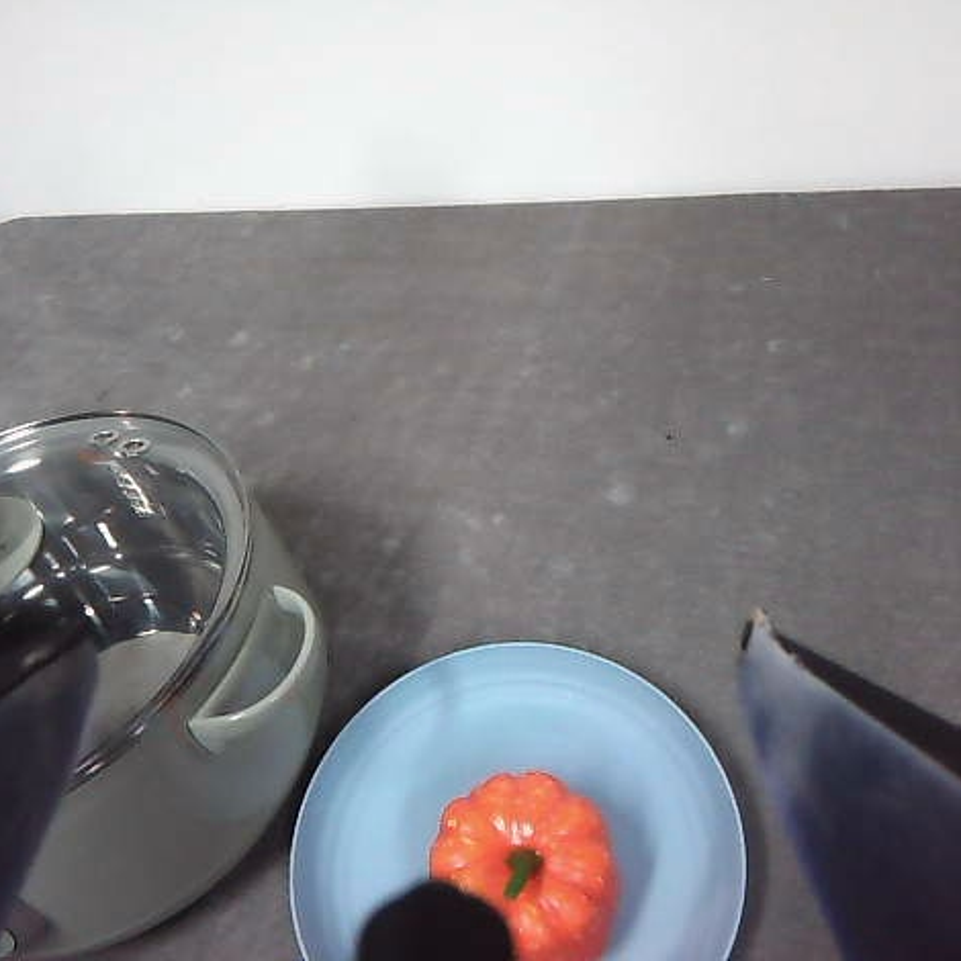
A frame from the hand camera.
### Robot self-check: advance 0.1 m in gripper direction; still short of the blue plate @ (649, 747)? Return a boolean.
true

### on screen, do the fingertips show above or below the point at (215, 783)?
above

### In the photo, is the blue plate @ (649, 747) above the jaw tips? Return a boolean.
false

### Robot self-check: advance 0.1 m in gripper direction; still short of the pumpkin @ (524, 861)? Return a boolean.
true

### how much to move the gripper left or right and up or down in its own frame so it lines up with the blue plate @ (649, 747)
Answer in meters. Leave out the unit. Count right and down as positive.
(0.109, 0.210)

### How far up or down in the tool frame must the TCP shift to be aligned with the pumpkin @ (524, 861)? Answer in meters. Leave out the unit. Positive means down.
0.204

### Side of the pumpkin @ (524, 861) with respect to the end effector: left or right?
right

